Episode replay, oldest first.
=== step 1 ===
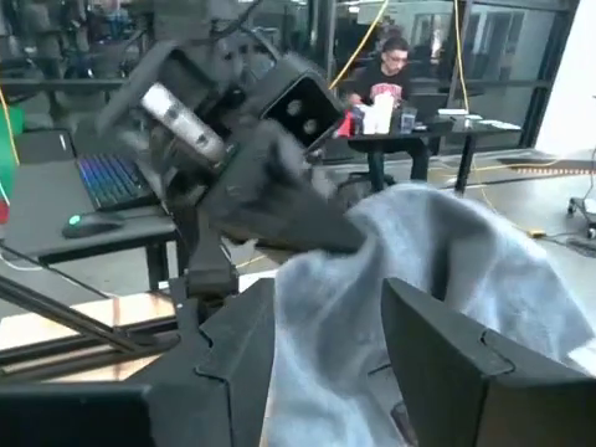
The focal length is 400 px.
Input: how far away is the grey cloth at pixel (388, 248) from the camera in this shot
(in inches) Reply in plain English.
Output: About 7.1 inches.
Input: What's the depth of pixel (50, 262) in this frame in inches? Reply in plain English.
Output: Roughly 34.1 inches.
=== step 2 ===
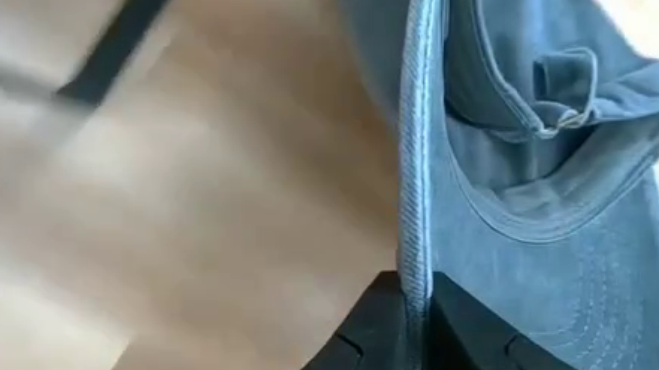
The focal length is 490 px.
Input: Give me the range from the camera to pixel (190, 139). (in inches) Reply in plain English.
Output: I'd estimate 8.5 inches.
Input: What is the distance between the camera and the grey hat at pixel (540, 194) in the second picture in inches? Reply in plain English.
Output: It's roughly 8.0 inches from the lens.
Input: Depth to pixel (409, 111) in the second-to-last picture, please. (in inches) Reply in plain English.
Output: 102.7 inches or so.
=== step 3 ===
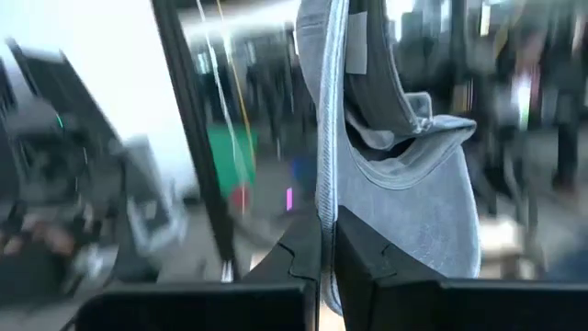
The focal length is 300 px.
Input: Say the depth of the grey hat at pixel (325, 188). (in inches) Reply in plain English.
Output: Looks like 3.9 inches.
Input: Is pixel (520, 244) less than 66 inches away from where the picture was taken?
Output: Yes.
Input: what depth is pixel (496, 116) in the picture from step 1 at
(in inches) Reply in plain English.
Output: Estimated at 188.7 inches.
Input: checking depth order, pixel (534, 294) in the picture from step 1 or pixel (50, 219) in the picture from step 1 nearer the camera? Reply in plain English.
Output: That's pixel (534, 294) in the picture from step 1.
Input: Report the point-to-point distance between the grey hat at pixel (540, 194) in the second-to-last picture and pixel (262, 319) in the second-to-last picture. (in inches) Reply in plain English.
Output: That's roughly 5.4 inches.
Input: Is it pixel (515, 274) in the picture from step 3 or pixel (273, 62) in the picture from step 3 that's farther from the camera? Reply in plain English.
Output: Probably pixel (273, 62) in the picture from step 3.
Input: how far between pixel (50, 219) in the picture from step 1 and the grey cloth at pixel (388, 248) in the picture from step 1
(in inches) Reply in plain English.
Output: They're about 40.1 inches apart.
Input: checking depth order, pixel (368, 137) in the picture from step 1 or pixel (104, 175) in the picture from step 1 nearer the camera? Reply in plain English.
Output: The nearer one is pixel (104, 175) in the picture from step 1.
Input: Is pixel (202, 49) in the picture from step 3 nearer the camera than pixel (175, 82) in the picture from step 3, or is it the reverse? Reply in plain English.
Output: That would be pixel (175, 82) in the picture from step 3.
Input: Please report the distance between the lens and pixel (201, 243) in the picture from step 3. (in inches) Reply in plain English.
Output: 103.7 inches from the camera.
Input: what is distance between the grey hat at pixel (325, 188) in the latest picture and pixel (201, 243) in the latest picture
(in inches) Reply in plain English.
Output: 109.1 inches or so.
